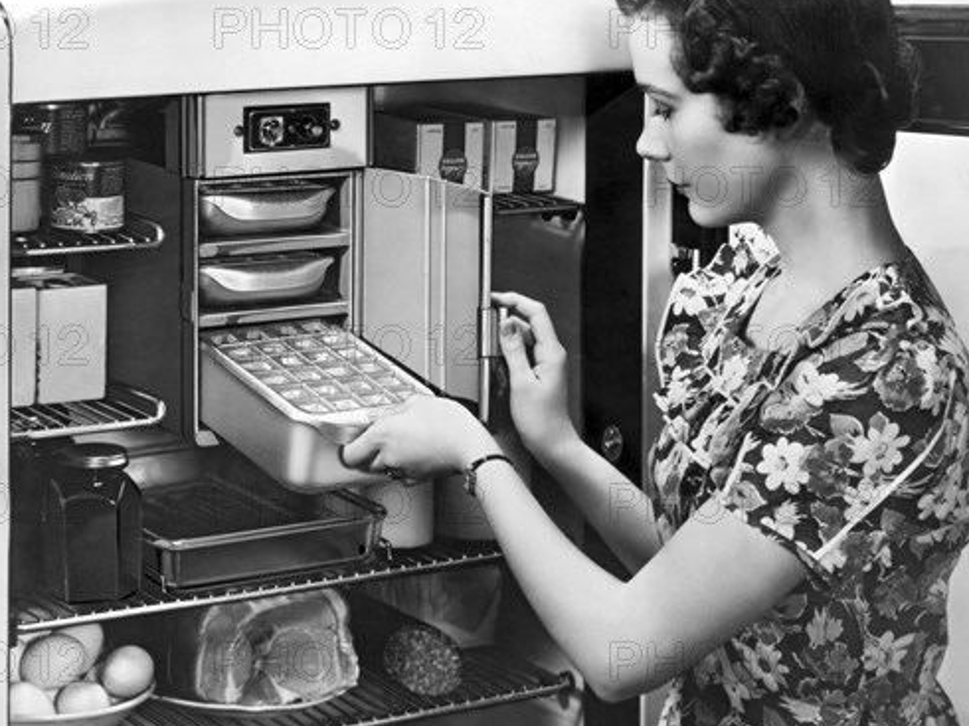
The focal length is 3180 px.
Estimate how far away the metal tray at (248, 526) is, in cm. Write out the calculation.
Edge pixels: (144, 540), (383, 509)
Actual size ≈ 20.8 cm
Size in pixels = sqrt((383 - 144)^2 + (540 - 509)^2) = 241 px
Depth = focal length * actual size / size in pixels = 3180 * 20.8 / 241 = 274.5 cm
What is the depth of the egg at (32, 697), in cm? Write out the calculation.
Edge pixels: (9, 701), (53, 701)
Actual size ≈ 3.7 cm
Size in pixels = 53 - 9 = 44 px
Depth = focal length * actual size / size in pixels = 3180 * 3.7 / 44 = 267.4 cm
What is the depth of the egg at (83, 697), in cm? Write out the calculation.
Edge pixels: (54, 703), (109, 695)
Actual size ≈ 4.7 cm
Size in pixels = sqrt((109 - 54)^2 + (703 - 695)^2) = 56 px
Depth = focal length * actual size / size in pixels = 3180 * 4.7 / 56 = 266.9 cm
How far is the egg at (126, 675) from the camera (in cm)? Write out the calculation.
Edge pixels: (99, 673), (155, 673)
Actual size ≈ 4.8 cm
Size in pixels = 155 - 99 = 56 px
Depth = focal length * actual size / size in pixels = 3180 * 4.8 / 56 = 272.6 cm
